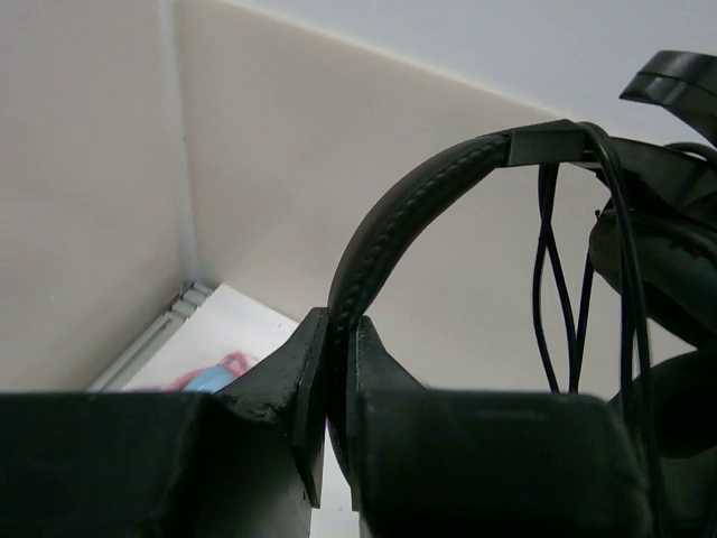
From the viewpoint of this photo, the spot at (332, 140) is 21 in away.
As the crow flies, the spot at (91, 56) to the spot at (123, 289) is 13 in.
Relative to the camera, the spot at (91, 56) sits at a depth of 17 in.
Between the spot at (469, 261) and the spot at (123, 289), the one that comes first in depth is the spot at (469, 261).
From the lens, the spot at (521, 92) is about 16 in away.
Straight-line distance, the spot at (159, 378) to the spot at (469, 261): 19 in.
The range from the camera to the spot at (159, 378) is 26 in.
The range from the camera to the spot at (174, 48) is 21 in.
